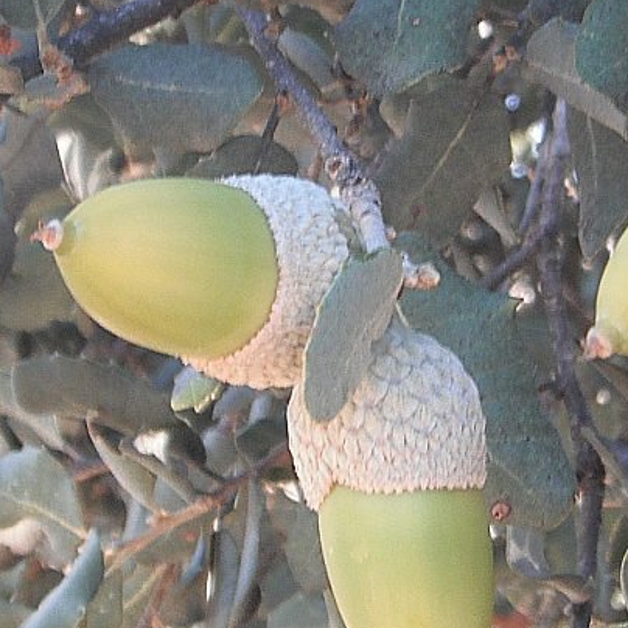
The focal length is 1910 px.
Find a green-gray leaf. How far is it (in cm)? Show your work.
Position in the image: (499, 389)
Edge pixels: (412, 240), (558, 523)
Size in the image = sqrt((558 - 412)**2 + (523 - 240)**2) = 318 px
True size ~ 2.7 cm
Distance from the camera = focal length * true size / size in the image = 1910 * 2.7 / 318 = 16.2 cm
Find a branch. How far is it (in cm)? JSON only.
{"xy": [569, 394], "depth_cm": 19.0}
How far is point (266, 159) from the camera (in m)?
0.186
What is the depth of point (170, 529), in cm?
19.2
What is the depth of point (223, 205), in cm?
13.8
